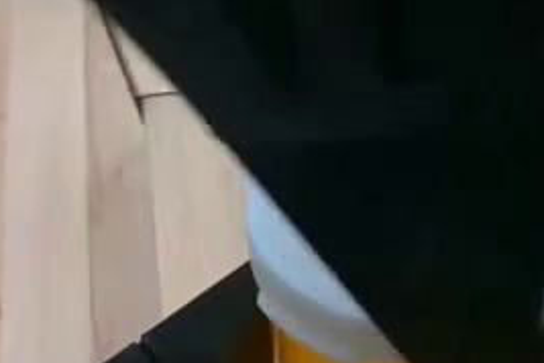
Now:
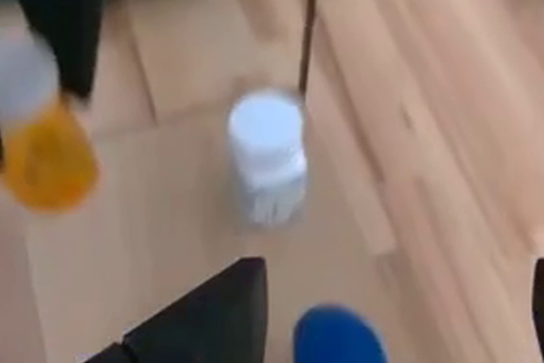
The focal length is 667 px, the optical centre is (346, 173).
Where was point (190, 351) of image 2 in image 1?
on the gripper
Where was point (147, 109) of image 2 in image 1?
hidden
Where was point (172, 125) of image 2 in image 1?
hidden
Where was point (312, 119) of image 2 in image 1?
hidden
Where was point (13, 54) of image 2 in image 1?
out of view
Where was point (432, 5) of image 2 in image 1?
out of view
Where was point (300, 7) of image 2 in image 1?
out of view
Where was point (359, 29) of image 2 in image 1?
out of view
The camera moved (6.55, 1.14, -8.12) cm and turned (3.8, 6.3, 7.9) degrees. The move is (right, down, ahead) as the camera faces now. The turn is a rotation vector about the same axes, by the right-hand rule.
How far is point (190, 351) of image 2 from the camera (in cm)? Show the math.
Same point in image 1: it moves with the camera, so can't triangulate
Depth by eye ≈ 7.2 cm
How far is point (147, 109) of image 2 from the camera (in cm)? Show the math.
Same point in image 1: hidden, so can't triangulate
Depth by eye ≈ 50.5 cm
